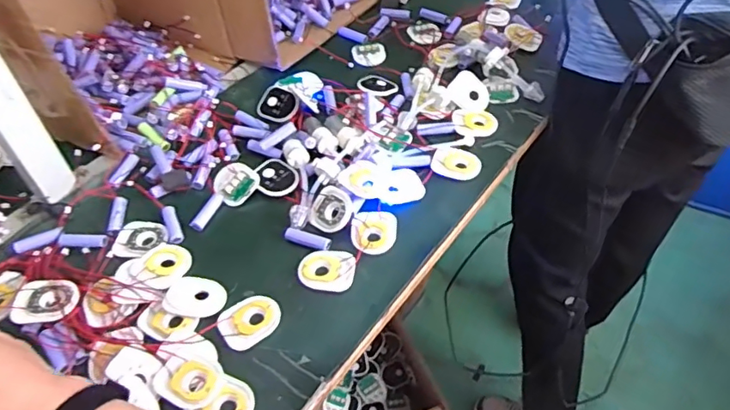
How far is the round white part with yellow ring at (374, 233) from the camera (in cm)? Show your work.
Edge pixels: (350, 233), (397, 233)
True span ≈ 5.2 cm
Span in the image = 397 - 350 = 47 px
Focal length ≈ 530 px
Distance = focal length · true span / span in the image = 530 · 5.2 / 47 = 58.6 cm
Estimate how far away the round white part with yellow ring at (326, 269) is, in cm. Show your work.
Edge pixels: (297, 271), (355, 271)
True span ≈ 6.1 cm
Span in the image = 355 - 297 = 58 px
Distance = focal length · true span / span in the image = 530 · 6.1 / 58 = 55.7 cm
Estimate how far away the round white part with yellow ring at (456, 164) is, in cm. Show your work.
Edge pixels: (432, 157), (481, 170)
True span ≈ 6.2 cm
Span in the image = √((481 - 432)² + (170 - 157)²) = 51 px
Distance = focal length · true span / span in the image = 530 · 6.2 / 51 = 64.4 cm
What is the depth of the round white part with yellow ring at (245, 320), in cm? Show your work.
Edge pixels: (223, 339), (278, 304)
True span ≈ 6.4 cm
Span in the image = √((278 - 223)² + (339 - 304)²) = 65 px
Distance = focal length · true span / span in the image = 530 · 6.4 / 65 = 52.2 cm
